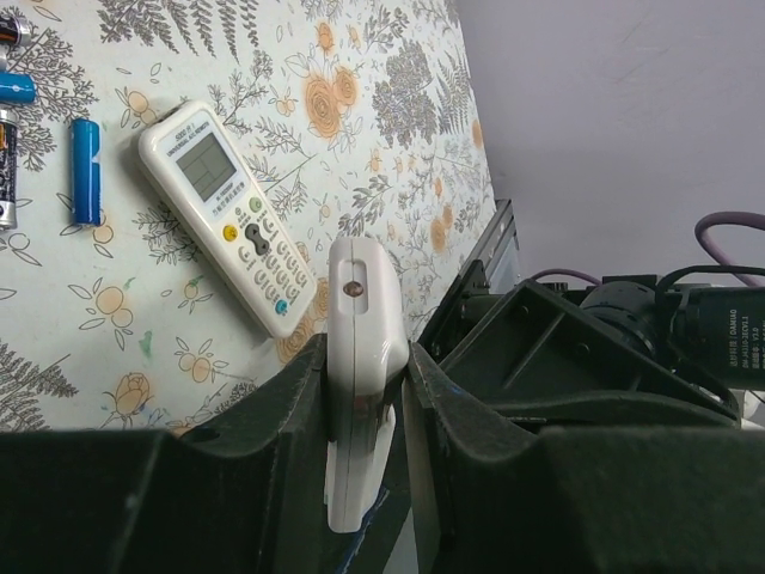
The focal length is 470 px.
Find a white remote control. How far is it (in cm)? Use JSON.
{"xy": [189, 158], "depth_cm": 21.8}
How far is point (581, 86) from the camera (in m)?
0.634
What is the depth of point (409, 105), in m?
0.470
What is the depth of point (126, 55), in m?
0.215
